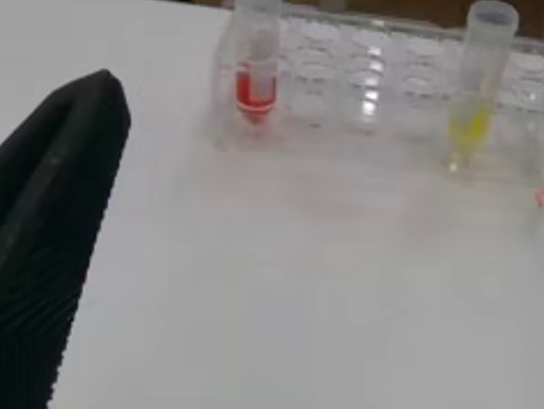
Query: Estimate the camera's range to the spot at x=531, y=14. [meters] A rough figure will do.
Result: 2.02 meters
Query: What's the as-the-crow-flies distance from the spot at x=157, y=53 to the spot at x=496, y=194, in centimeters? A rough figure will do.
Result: 29 centimeters
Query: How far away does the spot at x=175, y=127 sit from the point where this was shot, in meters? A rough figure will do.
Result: 0.54 meters
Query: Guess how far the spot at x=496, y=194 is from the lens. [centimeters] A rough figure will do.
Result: 50 centimeters
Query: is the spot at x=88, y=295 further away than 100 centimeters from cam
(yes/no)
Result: No
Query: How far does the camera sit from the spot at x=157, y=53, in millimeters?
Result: 605 millimeters
